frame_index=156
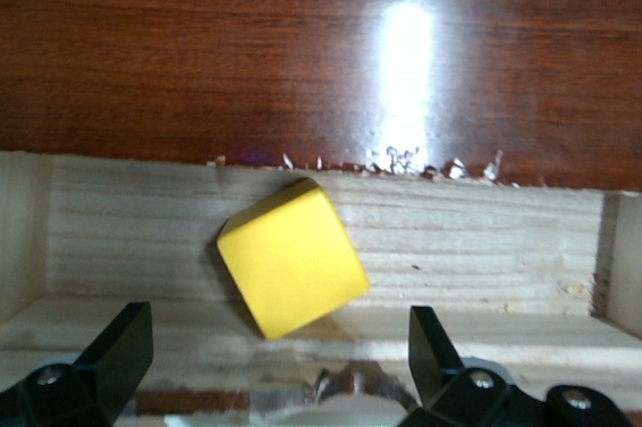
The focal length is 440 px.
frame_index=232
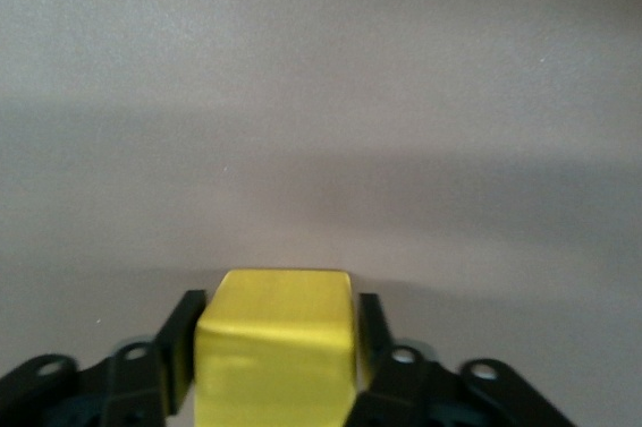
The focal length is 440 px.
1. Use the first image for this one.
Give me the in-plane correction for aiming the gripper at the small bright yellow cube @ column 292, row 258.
right 2 mm and up 16 mm
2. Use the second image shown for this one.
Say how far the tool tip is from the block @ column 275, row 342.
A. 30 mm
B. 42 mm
A
